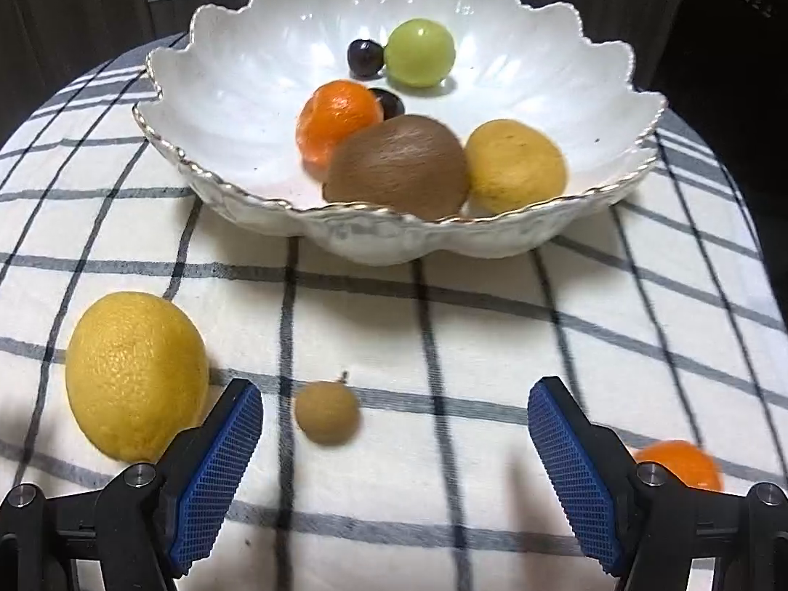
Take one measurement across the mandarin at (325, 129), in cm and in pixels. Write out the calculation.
Actual size ≈ 4.9 cm
Edge pixels: (300, 156), (366, 87)
Apparent size = √((366 − 300)² + (156 − 87)²) = 95 px
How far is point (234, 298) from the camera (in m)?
0.195
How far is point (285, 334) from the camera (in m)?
0.185
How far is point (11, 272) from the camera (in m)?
0.190
